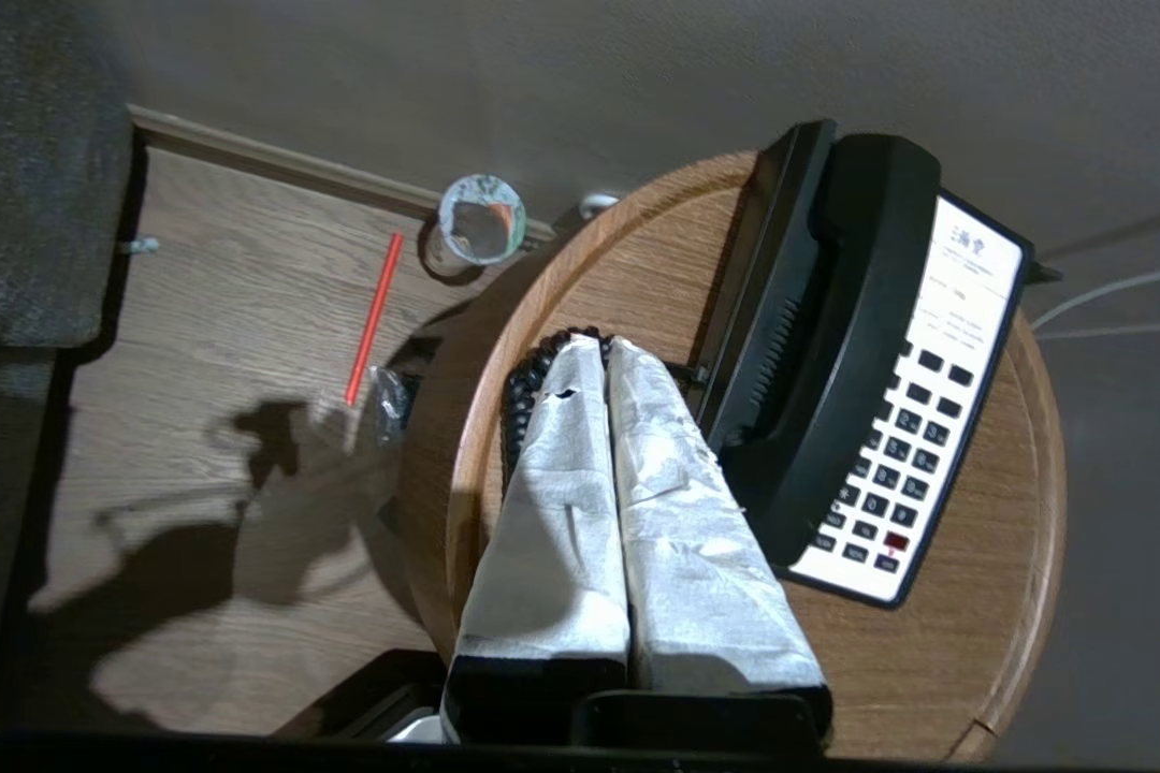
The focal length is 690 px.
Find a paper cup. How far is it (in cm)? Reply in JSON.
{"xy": [480, 224], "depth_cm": 76.5}
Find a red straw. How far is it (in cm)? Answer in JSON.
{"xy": [374, 319], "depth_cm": 90.0}
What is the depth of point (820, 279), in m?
0.32
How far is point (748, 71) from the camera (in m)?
0.46
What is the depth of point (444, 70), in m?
0.53
